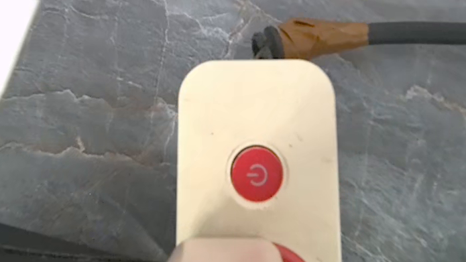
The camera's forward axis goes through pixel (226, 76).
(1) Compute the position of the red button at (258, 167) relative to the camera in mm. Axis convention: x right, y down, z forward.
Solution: (11, 25, 128)
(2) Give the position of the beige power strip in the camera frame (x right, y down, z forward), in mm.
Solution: (9, 8, 131)
